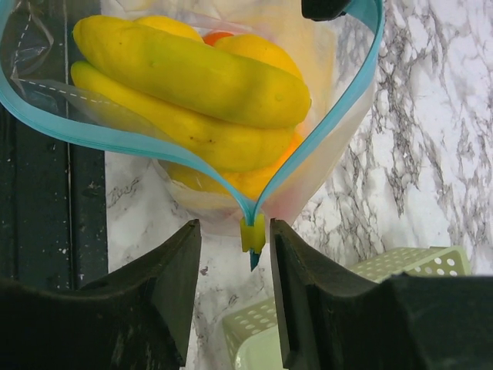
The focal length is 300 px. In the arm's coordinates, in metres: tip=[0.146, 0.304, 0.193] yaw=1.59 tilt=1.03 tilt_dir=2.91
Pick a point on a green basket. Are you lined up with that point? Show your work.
Green basket: pixel (250, 329)
Going straight down, the gripper lands at: (237, 226)
Offset right in the picture ≈ 0.054 m
Offset up in the picture ≈ -0.094 m
Picture right, in the arm's axes = (cos(yaw), sin(yaw)) = (cos(1.59), sin(1.59)) = (-0.019, 1.000)
Picture up, in the arm's axes = (-sin(yaw), cos(yaw)) = (-1.000, -0.019)
Move = offset right * picture right + offset up * picture up = 0.054 * (-0.019, 1.000) + (-0.094) * (-1.000, -0.019) = (0.093, 0.056) m
Goal = tip + move = (0.146, 0.304) + (0.093, 0.056) = (0.239, 0.360) m
Length of the move = sqrt(0.093^2 + 0.056^2) = 0.109 m
Lined up (within 0.02 m)? 0.109 >= 0.02, so no
